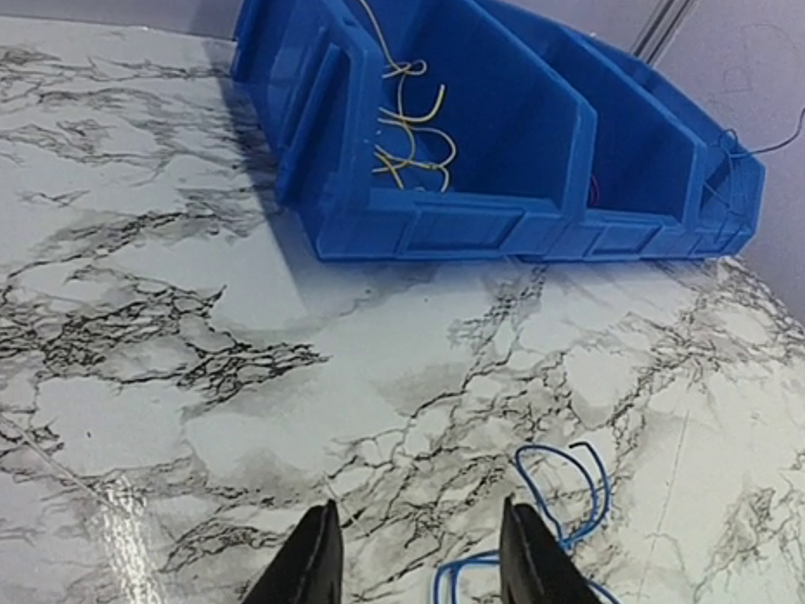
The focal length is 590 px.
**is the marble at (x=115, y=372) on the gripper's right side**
no

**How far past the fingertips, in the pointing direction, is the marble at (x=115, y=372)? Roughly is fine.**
10 centimetres

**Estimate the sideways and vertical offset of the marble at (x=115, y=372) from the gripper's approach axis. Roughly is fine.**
left 12 centimetres; down 5 centimetres

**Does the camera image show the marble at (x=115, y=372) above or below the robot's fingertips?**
above

